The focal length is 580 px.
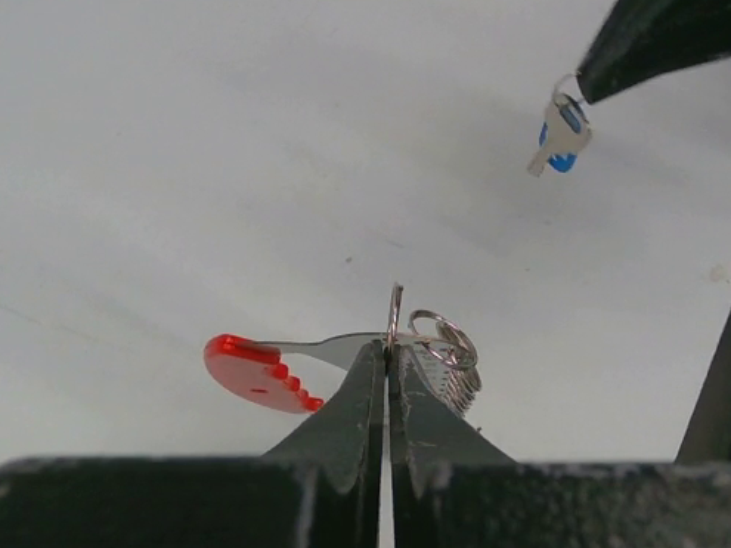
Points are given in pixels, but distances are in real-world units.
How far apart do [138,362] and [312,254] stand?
0.14 metres

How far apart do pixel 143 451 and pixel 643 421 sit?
31.9 cm

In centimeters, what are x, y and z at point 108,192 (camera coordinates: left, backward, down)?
(19.7, -45.2, -6.2)

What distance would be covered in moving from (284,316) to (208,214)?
10.2 cm

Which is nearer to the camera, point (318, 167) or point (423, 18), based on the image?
point (318, 167)

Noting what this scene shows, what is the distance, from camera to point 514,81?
460 millimetres

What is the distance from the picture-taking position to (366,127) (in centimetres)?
45.6

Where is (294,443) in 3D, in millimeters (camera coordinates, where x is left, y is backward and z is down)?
(10, -86, 25)

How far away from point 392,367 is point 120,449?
0.31 m

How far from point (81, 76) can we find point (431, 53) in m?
0.29

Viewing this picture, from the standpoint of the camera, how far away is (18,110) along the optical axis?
48.9cm

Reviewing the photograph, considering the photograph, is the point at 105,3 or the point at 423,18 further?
the point at 105,3

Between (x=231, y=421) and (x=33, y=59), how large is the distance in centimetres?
36.6

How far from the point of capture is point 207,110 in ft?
1.56

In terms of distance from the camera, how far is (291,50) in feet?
1.61

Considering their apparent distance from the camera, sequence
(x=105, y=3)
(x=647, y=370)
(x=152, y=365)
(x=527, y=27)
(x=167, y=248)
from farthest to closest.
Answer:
(x=105, y=3), (x=527, y=27), (x=167, y=248), (x=152, y=365), (x=647, y=370)

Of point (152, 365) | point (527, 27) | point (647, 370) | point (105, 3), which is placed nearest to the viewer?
point (647, 370)

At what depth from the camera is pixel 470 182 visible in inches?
16.88

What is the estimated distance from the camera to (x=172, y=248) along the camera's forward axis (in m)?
0.43

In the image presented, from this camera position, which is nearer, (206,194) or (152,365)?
(152,365)

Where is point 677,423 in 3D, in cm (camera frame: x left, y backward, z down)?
(-19.7, -35.1, 9.4)

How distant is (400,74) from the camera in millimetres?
473

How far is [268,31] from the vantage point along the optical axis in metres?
0.50
